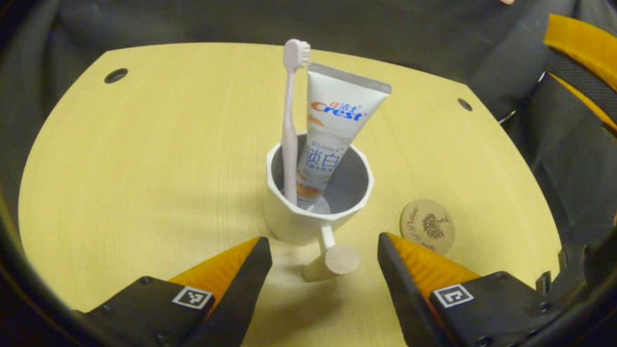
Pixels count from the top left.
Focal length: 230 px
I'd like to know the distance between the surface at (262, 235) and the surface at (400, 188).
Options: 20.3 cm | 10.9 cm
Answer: 20.3 cm
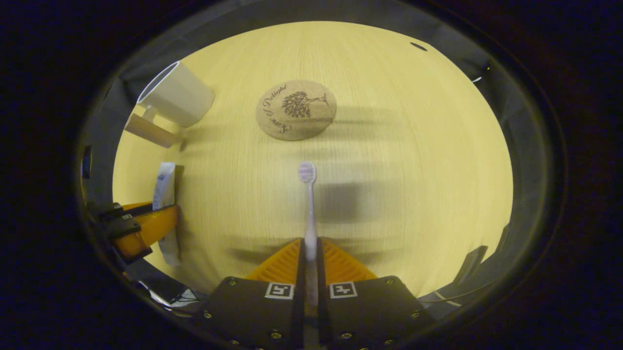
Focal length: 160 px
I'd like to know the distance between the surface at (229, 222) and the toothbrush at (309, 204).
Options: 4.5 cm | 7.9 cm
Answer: 7.9 cm
